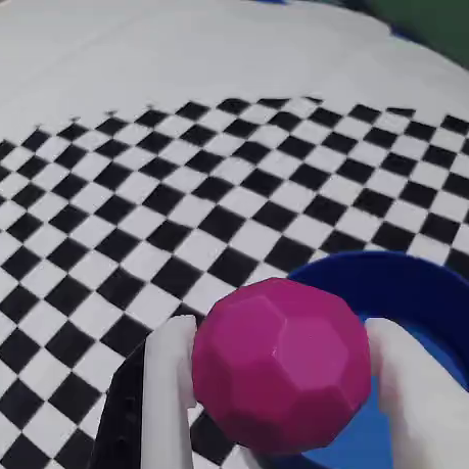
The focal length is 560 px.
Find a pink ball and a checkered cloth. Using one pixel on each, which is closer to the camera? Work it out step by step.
Pink ball: at (280, 360), depth ~ 9.8 cm
Checkered cloth: at (105, 225), depth ~ 28.4 cm
Comparison: 9.8 < 28.4
Closer to the camera: pink ball
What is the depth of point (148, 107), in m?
0.36
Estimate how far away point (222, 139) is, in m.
0.34
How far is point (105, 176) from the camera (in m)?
0.31
